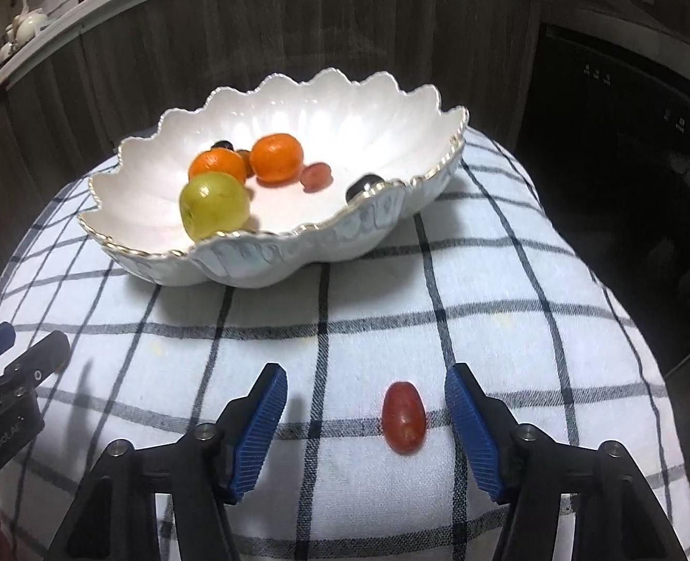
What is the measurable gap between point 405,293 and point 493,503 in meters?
0.116

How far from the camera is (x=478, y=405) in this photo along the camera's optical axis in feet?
0.278

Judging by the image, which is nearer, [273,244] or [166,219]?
[273,244]

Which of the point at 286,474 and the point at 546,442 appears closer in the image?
the point at 546,442

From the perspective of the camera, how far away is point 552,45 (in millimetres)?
397

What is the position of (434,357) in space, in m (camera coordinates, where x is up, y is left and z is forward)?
(-0.037, -0.042, 0.145)

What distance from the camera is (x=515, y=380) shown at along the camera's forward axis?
13.0 cm

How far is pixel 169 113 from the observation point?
260mm

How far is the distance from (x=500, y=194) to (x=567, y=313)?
11.8cm

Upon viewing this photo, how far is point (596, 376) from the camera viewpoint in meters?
0.122

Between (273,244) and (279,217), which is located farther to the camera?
(279,217)

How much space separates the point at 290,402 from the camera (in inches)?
5.44

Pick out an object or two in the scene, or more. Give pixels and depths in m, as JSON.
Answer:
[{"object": "white bowl", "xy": [279, 263], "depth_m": 0.136}, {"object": "red grape", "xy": [404, 416], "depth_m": 0.117}]

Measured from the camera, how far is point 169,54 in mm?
472

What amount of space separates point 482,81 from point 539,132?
16.8 centimetres

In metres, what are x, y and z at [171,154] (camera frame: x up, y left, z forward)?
(0.121, 0.170, 0.262)

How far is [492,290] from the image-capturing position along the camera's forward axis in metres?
0.167

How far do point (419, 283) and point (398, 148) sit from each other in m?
0.135
